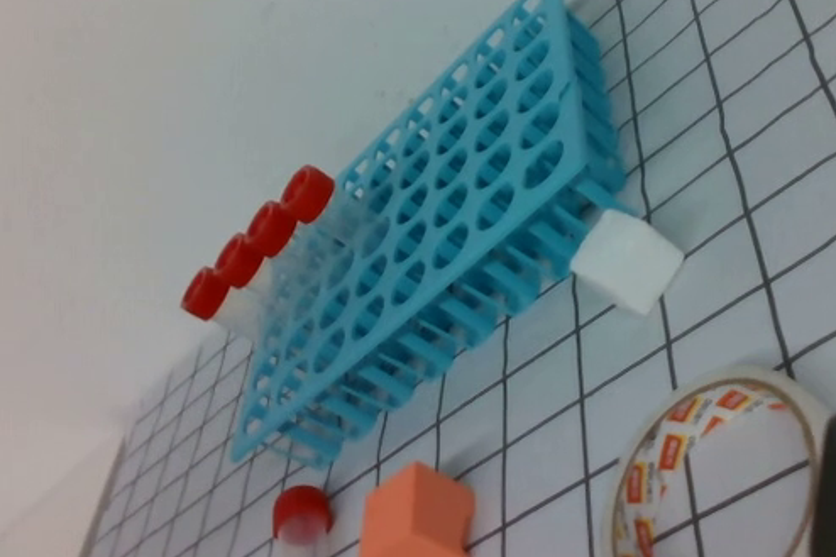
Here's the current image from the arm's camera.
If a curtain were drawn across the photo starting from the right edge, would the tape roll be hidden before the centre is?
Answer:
yes
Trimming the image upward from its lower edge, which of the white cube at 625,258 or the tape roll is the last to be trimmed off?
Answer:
the white cube
